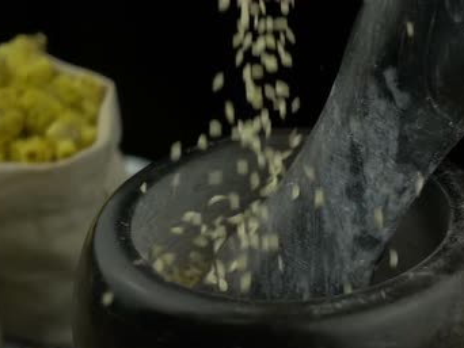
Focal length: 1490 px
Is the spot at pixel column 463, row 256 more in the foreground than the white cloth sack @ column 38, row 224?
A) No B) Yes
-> B
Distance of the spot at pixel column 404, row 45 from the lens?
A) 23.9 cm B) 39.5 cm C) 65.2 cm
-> B
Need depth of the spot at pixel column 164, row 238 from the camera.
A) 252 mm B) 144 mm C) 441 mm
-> C
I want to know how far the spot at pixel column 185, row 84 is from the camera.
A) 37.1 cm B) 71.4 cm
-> B
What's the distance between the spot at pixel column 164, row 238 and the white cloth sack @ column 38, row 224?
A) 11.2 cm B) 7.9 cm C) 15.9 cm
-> A
